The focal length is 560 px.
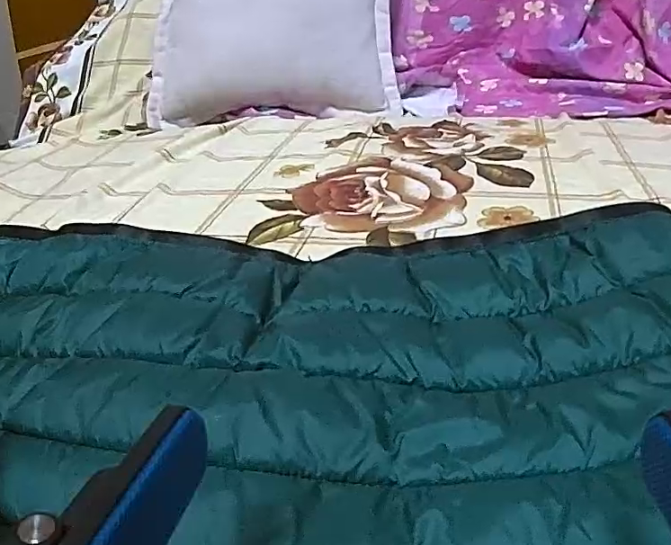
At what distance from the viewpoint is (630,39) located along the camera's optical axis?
826mm

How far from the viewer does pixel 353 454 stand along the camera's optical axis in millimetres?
166

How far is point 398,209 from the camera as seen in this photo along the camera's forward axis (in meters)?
0.498

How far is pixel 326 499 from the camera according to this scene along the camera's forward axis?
153 mm

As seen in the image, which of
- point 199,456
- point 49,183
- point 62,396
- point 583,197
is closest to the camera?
point 199,456

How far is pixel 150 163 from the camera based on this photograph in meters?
0.665

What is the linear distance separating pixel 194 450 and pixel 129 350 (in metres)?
0.107

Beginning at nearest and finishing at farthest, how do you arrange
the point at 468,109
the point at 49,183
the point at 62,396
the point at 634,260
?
the point at 62,396, the point at 634,260, the point at 49,183, the point at 468,109

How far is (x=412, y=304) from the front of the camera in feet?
0.764

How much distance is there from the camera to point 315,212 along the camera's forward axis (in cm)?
51.2

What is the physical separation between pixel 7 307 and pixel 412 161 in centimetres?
44.9

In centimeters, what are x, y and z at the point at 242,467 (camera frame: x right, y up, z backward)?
(-3.0, -6.0, -16.4)

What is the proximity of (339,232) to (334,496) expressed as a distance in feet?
1.097

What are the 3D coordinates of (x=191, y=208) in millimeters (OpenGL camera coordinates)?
(-150, 65, -552)

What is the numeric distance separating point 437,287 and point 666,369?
0.106 meters

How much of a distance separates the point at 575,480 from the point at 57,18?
1526mm

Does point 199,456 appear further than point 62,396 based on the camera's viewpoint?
No

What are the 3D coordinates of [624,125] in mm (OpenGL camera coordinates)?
(380, 197, -641)

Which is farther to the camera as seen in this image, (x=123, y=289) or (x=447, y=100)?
(x=447, y=100)

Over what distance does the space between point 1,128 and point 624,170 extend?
68.05 inches

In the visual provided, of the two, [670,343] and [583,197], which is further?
[583,197]

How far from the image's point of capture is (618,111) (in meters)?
0.780

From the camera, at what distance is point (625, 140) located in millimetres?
595
